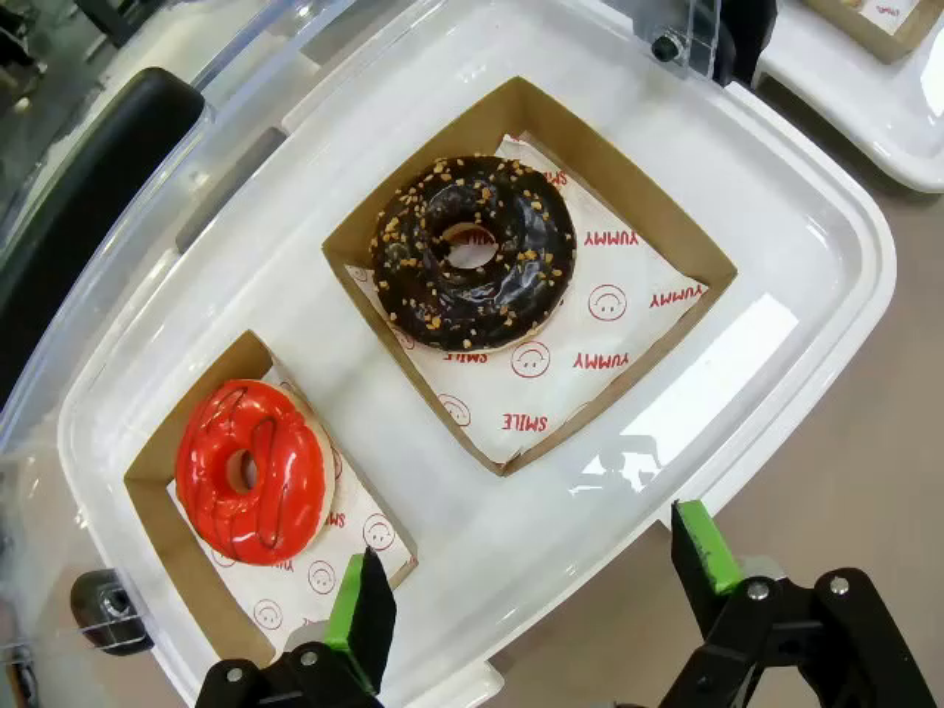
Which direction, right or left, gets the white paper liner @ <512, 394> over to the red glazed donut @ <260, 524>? Left.
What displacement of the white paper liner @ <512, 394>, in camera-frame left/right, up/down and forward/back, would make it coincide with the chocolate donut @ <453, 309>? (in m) 0.025m left, then 0.036m up, then 0.012m back.
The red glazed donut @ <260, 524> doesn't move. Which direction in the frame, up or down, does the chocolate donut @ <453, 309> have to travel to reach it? Down.
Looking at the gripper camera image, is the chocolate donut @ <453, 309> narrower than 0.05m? No.
